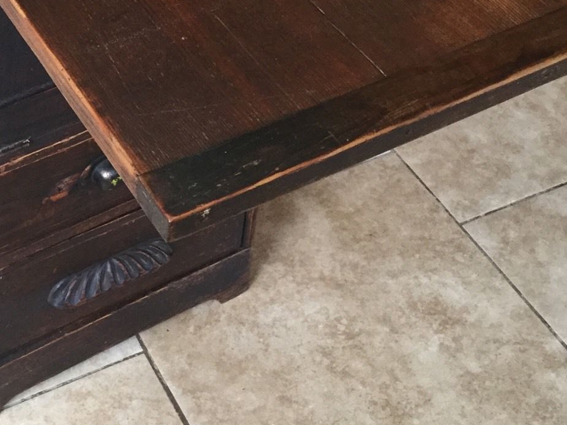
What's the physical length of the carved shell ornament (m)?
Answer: Best guess, 0.14 m.
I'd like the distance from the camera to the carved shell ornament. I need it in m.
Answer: 1.77 m or so.
